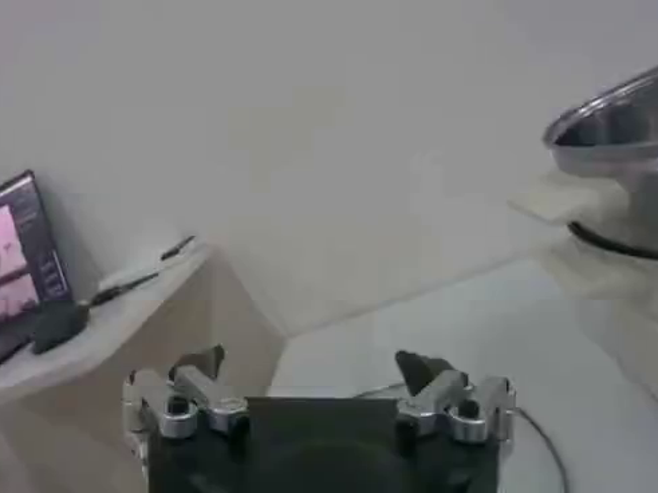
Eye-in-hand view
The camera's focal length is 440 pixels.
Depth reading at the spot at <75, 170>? ~72.4 centimetres
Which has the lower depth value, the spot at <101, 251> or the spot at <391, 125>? The spot at <391, 125>
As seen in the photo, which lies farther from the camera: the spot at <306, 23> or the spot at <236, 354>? The spot at <236, 354>
